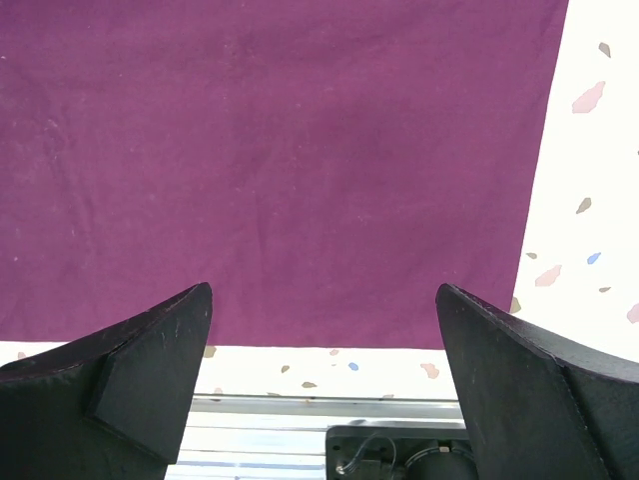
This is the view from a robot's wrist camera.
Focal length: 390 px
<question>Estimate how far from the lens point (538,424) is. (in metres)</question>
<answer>0.079 m</answer>
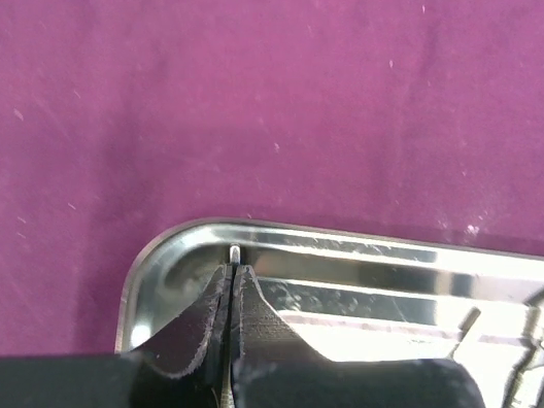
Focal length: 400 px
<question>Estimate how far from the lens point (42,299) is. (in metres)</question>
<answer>0.147 m</answer>
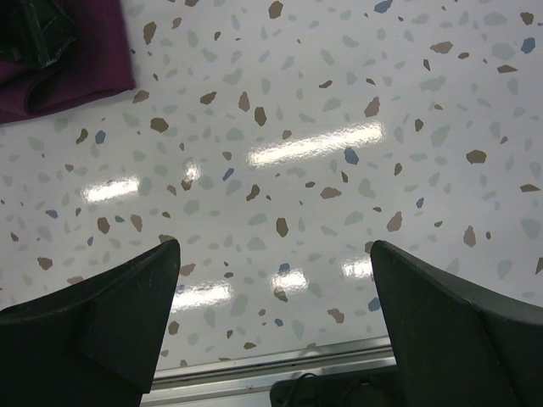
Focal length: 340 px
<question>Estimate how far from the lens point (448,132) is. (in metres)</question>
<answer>0.333 m</answer>
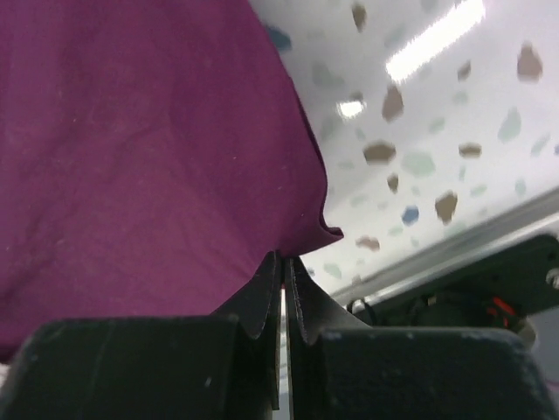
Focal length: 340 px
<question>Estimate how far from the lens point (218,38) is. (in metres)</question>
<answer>0.203 m</answer>
